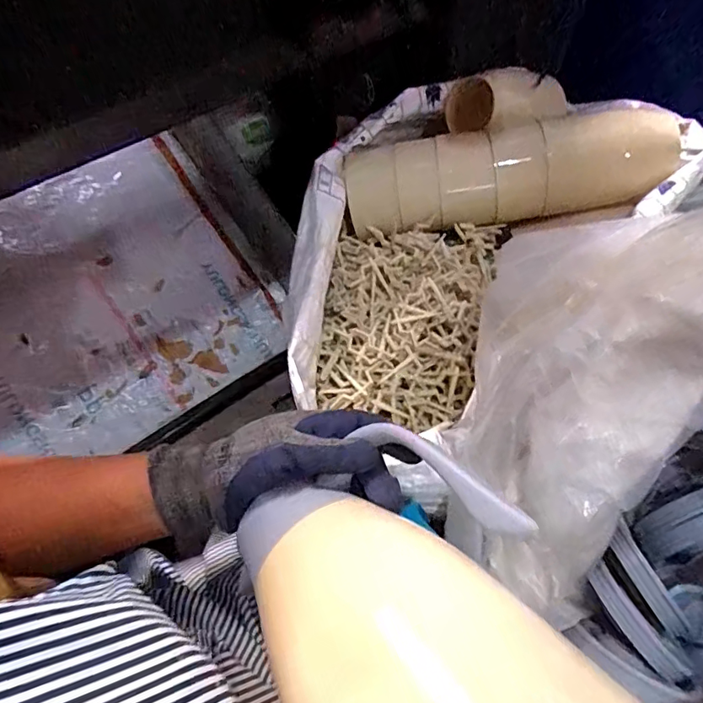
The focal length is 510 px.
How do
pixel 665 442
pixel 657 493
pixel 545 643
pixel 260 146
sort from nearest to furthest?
pixel 545 643
pixel 665 442
pixel 657 493
pixel 260 146

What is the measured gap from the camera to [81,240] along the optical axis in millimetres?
936

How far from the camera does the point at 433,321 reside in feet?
2.310

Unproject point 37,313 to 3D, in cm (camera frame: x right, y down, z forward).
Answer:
(-54.6, -6.5, 88.9)

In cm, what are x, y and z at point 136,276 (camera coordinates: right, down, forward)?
(-40.1, -14.1, 95.5)

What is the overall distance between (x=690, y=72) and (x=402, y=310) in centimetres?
76.4

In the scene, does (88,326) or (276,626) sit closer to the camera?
(276,626)

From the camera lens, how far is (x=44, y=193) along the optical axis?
971mm

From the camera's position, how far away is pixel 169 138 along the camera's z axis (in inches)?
39.97

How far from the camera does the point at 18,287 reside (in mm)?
895

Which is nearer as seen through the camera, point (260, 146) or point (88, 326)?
point (88, 326)

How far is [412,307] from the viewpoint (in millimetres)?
697

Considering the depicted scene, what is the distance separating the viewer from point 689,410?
0.532 m

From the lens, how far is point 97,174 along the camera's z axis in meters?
1.006

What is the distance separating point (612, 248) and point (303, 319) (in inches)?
14.48

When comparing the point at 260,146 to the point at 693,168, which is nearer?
the point at 693,168

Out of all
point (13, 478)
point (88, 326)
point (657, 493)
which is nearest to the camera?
point (13, 478)

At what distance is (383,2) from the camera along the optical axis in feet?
2.405

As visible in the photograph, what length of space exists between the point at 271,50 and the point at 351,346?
398mm

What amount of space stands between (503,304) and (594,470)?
0.656 feet

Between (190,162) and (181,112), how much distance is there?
39.2cm

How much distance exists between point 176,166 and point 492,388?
2.735 feet

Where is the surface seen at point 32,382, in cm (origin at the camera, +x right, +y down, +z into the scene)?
(-53.8, 5.2, 86.1)
